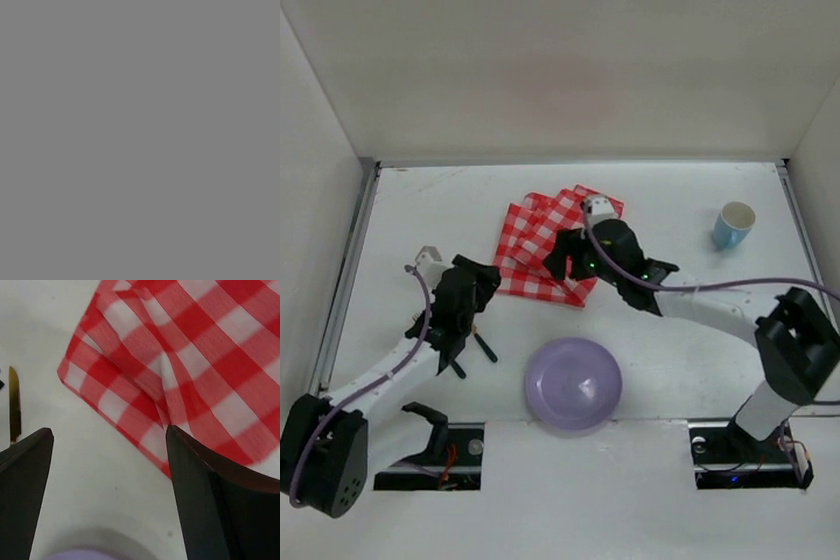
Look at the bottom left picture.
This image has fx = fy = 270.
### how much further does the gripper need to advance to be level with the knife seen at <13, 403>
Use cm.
The knife seen at <13, 403>: 15.8 centimeters.

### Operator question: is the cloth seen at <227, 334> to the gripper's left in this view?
No

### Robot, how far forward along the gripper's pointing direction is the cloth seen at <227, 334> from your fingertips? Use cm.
13.5 centimeters in the pointing direction.

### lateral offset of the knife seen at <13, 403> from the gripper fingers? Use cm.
Something like 14.2 centimeters left.

